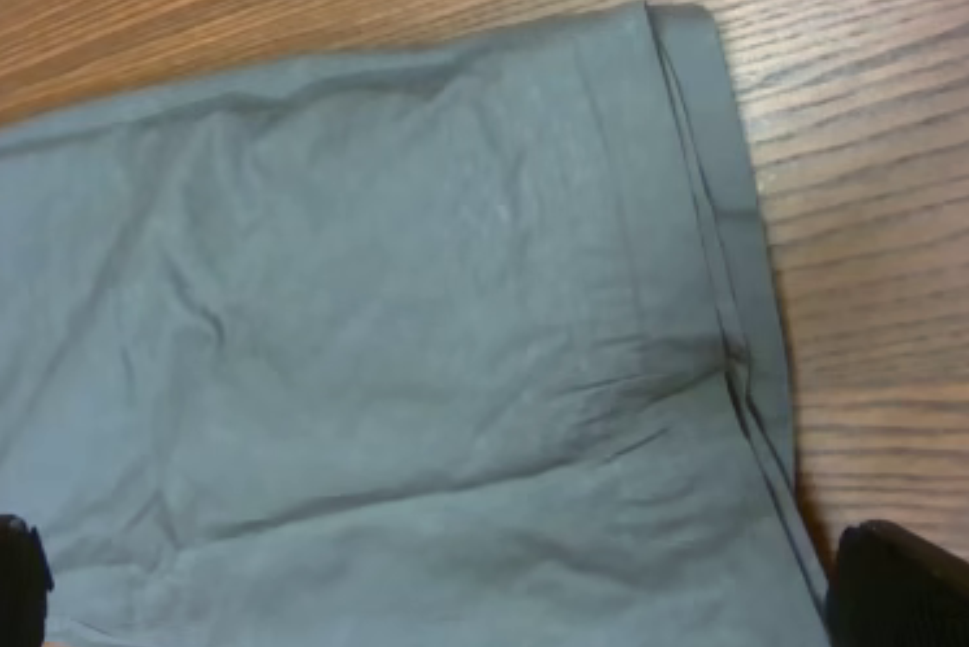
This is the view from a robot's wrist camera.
Going 10 centimetres along the direction the fingers point: short of the grey garment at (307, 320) still? (yes/no) Yes
Is the grey garment left or right of the gripper, and by how much? Answer in a sentence. The sideways correction needed to align the end effector with the grey garment is 5.9 centimetres left.
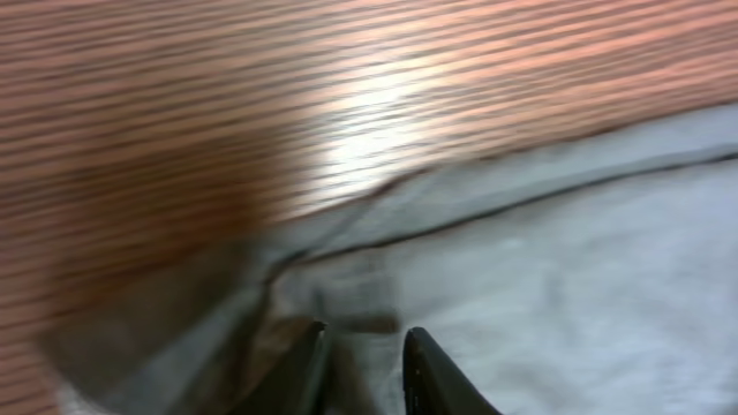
Going 6 centimetres along the direction the fingers point: short of the grey garment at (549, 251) still? (yes/no) No
Is the grey garment left or right of the gripper, and by how much? Answer in a sentence. The sideways correction needed to align the end effector with the grey garment is 6.4 centimetres right.
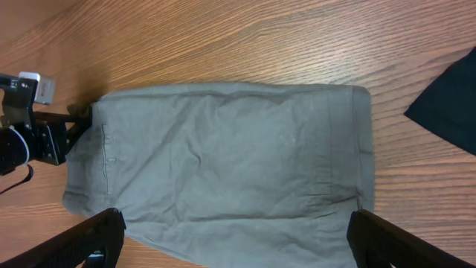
Going 10 centimetres along the direction the fingers point: short of the grey garment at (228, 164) still? (yes/no) Yes
Is the grey garment left or right of the gripper, and by how much? Answer in a sentence. The sideways correction needed to align the end effector with the grey garment is 1.2 centimetres left.
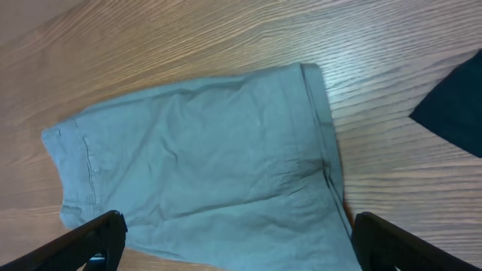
Going 20 centimetres along the direction the fingers point: short of the grey garment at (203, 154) still? (yes/no) Yes
Is the cloth at (447, 112) left or right of the gripper, and by how much? Answer in a sentence. The sideways correction needed to align the end effector with the cloth at (447, 112) is 22.9 centimetres right.
